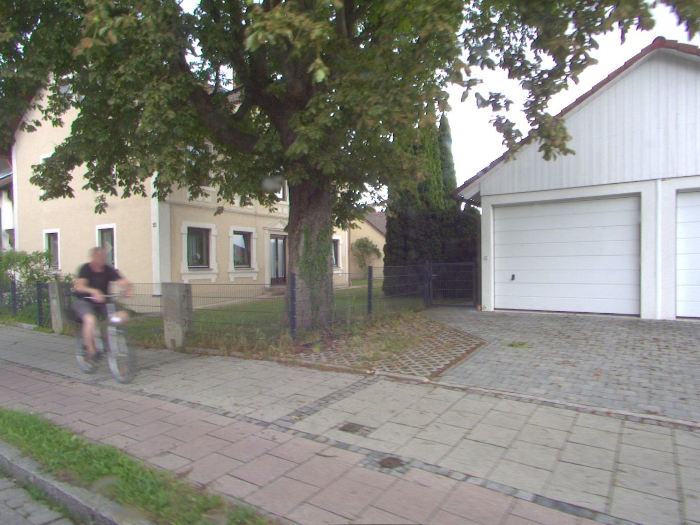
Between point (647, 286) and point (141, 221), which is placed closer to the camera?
point (647, 286)

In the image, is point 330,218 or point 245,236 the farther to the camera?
point 245,236

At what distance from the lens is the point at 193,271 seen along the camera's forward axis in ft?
48.7

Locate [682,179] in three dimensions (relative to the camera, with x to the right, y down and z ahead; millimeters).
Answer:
(5930, -1425, 7340)

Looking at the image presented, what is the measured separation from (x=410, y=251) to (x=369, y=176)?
7789mm

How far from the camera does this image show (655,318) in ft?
24.8

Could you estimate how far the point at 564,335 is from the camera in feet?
22.3

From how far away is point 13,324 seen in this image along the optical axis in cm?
1177

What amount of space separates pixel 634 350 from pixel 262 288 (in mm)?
13985

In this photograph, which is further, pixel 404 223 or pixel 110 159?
pixel 404 223

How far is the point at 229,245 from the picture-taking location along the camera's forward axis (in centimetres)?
1630

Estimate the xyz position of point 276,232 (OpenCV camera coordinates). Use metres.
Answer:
(-3.08, -1.21, 18.38)

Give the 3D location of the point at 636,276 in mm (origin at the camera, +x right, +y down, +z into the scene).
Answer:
(5462, 261, 7860)

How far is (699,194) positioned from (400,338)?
19.4ft

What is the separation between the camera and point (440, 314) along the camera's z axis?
30.6 ft

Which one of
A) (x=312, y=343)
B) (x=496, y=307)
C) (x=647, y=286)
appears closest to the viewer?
(x=312, y=343)

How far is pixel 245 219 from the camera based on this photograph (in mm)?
16881

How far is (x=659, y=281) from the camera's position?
7.53 m

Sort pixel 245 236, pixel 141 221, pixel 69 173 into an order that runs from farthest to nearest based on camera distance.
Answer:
pixel 245 236 > pixel 141 221 > pixel 69 173

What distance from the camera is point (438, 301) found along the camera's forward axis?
39.9ft

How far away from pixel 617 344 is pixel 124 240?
14.6 m

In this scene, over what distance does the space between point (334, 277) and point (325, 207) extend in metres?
1.26

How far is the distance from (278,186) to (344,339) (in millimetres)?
2725
